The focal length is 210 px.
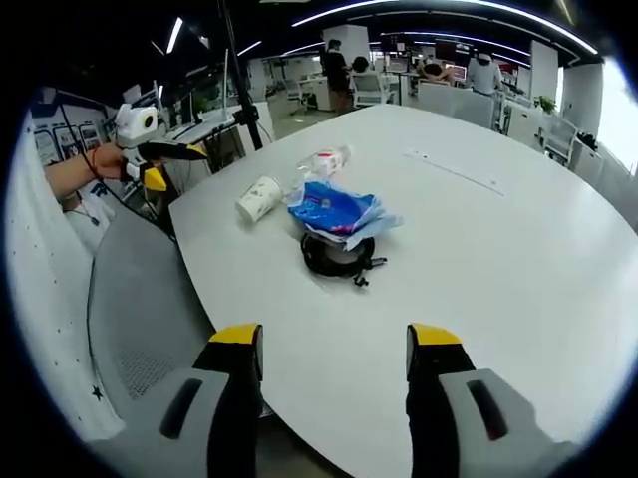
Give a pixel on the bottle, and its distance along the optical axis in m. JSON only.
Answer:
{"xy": [327, 161], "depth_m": 0.436}

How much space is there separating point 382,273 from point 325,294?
0.269 ft

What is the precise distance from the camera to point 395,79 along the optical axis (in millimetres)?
2764

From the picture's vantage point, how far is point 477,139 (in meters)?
0.590

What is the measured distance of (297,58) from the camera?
13.017ft

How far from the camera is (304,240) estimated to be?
32.3cm

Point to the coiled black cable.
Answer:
(337,257)

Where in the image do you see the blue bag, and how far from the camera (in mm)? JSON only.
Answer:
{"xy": [334, 209], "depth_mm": 323}

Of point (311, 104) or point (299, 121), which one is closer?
point (299, 121)

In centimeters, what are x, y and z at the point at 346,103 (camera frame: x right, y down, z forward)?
(29.0, -220.8, 308.5)

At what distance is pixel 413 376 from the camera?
2.71 inches

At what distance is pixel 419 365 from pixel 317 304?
0.201m

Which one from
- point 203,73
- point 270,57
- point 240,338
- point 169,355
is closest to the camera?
point 240,338

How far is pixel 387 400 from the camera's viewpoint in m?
0.161

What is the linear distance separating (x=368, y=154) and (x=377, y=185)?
0.516 feet

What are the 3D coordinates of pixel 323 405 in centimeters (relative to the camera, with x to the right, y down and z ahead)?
(-0.6, 18.4, 16.6)

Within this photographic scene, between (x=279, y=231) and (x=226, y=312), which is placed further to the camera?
(x=279, y=231)

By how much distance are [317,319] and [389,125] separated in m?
0.736

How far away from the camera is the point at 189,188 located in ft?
5.140

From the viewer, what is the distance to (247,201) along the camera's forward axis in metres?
0.357

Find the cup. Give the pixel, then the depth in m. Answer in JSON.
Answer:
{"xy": [259, 198], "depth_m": 0.366}
